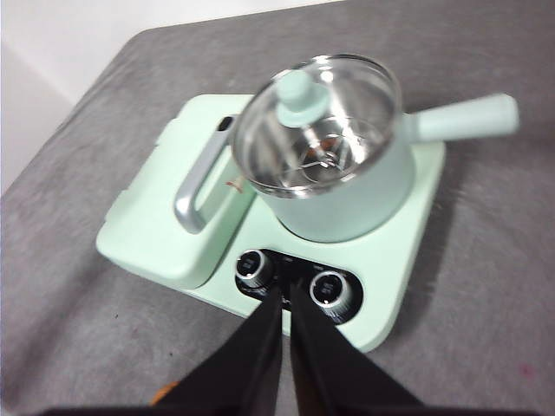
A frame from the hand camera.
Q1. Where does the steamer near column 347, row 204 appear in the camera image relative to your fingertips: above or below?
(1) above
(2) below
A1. (1) above

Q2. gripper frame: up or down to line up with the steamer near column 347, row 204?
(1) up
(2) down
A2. (2) down

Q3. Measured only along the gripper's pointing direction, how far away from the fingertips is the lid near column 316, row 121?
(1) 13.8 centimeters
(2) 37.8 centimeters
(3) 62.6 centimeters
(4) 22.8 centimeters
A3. (4) 22.8 centimeters

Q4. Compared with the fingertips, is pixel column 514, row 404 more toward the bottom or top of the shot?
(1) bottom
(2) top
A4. (1) bottom

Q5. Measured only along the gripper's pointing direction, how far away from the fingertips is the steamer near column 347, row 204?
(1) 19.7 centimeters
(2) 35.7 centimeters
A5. (1) 19.7 centimeters

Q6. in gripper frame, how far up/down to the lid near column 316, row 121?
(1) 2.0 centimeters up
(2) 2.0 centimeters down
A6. (1) 2.0 centimeters up

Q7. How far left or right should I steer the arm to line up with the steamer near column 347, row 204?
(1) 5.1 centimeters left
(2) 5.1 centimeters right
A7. (2) 5.1 centimeters right

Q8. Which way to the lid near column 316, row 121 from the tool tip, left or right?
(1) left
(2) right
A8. (2) right

